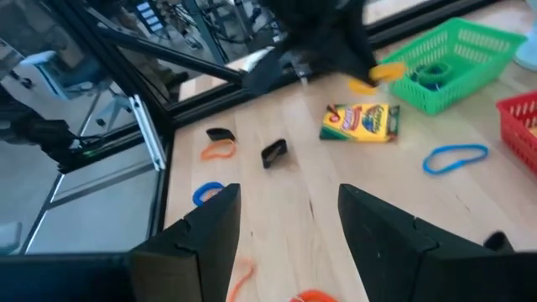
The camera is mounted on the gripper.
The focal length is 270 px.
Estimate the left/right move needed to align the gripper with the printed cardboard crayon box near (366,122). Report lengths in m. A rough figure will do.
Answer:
right: 0.14
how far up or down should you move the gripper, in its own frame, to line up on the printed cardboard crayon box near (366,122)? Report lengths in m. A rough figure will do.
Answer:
down: 0.05
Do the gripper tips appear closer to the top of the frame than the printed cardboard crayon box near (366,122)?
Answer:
no
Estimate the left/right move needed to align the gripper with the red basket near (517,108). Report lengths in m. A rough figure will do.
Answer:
right: 0.28
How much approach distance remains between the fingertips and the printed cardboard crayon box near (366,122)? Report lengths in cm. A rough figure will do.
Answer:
31
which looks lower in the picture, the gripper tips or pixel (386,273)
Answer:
pixel (386,273)
